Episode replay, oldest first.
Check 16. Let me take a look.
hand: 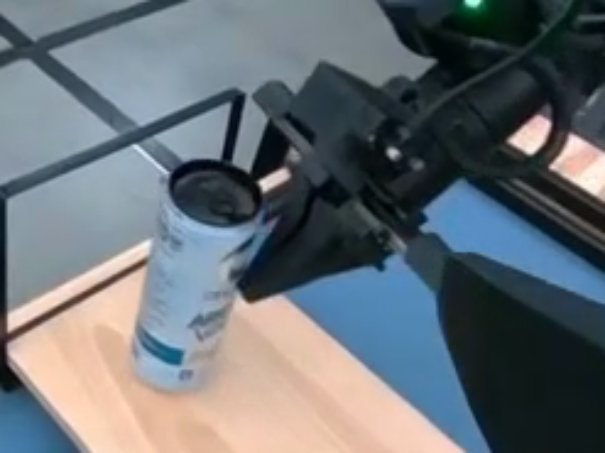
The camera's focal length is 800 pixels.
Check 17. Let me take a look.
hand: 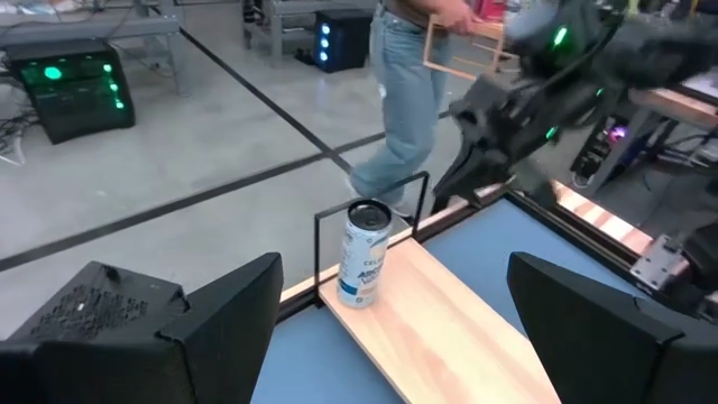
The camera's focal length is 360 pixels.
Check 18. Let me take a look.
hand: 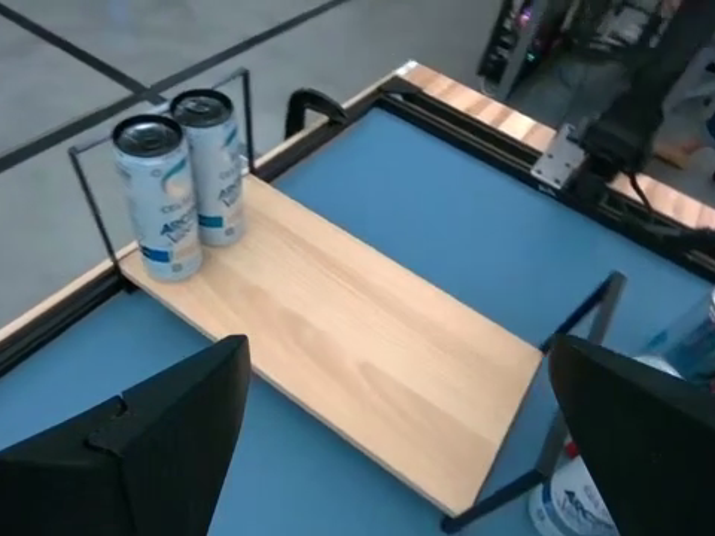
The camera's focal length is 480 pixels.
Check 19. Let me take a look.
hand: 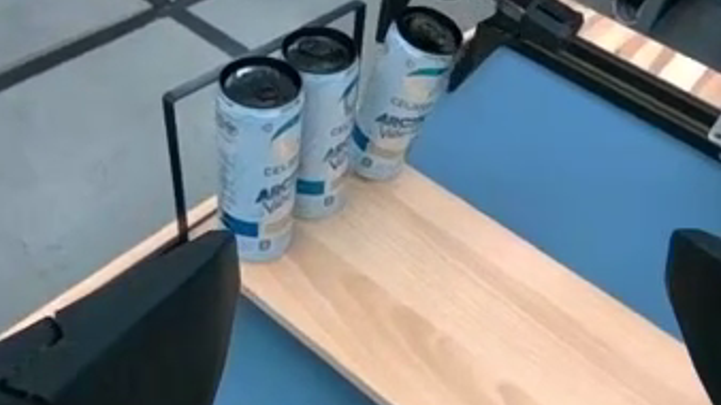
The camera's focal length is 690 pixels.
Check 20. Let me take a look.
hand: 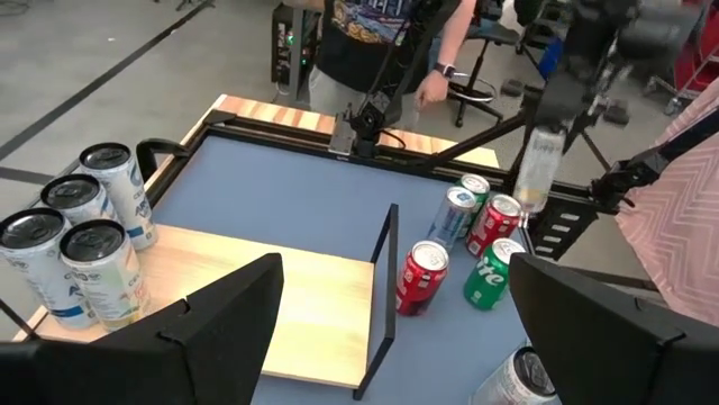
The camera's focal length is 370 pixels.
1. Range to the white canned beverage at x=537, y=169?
Around 60.3 cm
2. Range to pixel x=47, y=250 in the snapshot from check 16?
Around 160.4 cm
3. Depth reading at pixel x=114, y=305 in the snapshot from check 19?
Around 8.0 cm
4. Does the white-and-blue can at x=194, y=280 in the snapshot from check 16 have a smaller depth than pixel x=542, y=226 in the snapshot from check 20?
Yes
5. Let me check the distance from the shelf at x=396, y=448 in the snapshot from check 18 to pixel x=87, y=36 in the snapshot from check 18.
Around 244.9 cm
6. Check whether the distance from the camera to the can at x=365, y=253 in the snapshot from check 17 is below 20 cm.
No
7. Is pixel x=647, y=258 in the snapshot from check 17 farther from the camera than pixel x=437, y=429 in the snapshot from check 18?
Yes
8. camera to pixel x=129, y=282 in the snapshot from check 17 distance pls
Around 83.5 cm
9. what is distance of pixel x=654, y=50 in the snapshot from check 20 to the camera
Around 43.8 cm
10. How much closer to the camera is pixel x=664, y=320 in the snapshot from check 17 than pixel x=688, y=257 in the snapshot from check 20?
160.8 cm
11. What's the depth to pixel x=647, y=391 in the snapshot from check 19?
Around 51.5 cm
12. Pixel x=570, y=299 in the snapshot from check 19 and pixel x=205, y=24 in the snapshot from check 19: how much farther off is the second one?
Around 154.0 cm
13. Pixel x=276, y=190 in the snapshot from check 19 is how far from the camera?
Around 48.8 cm
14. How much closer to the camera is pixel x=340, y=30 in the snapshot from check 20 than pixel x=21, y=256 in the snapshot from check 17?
45.6 cm
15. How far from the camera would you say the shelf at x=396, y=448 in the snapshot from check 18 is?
Around 41.6 cm
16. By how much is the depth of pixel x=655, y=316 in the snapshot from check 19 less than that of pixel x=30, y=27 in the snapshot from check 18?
146.8 cm
